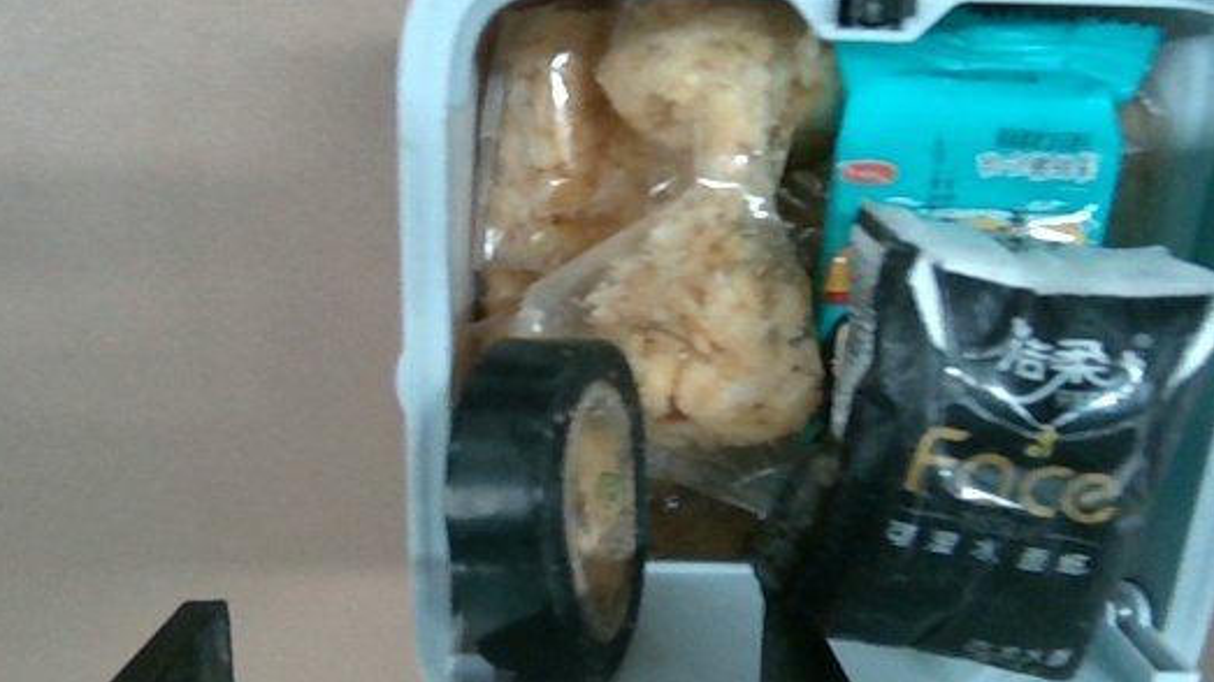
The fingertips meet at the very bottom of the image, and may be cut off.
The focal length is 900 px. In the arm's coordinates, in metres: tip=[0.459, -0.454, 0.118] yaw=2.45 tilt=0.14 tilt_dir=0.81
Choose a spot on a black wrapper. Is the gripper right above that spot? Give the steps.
Black wrapper: pixel (1022, 451)
Spot straight below the gripper: (496, 663)
Error right in the image ≈ 0.087 m
Error up in the image ≈ 0.044 m
Image right, in the arm's axes = (cos(yaw), sin(yaw)) = (cos(2.45), sin(2.45)) = (-0.770, 0.638)
Image up, in the arm's axes = (-sin(yaw), cos(yaw)) = (-0.638, -0.770)
Move = error right × image right + error up × image up = 0.087 × (-0.770, 0.638) + 0.044 × (-0.638, -0.770) = (-0.095, 0.022) m
Target = tip + move = (0.459, -0.454) + (-0.095, 0.022) = (0.364, -0.432) m
Distance to move = √((-0.095)² + 0.022²) = 0.098 m
Lined up (within 0.02 m)? 0.098 ≥ 0.02, so no
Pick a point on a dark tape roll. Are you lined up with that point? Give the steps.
Dark tape roll: pixel (546, 511)
Spot straight below the gripper: (496, 663)
Error right in the image ≈ 0.010 m
Error up in the image ≈ 0.036 m
Image right, in the arm's axes = (cos(yaw), sin(yaw)) = (cos(2.45), sin(2.45)) = (-0.770, 0.638)
Image up, in the arm's axes = (-sin(yaw), cos(yaw)) = (-0.638, -0.770)
Move = error right × image right + error up × image up = 0.010 × (-0.770, 0.638) + 0.036 × (-0.638, -0.770) = (-0.031, -0.021) m
Target = tip + move = (0.459, -0.454) + (-0.031, -0.021) = (0.428, -0.475) m
Distance to move = √((-0.031)² + (-0.021)²) = 0.037 m
Lined up (within 0.02 m)? 0.037 ≥ 0.02, so no
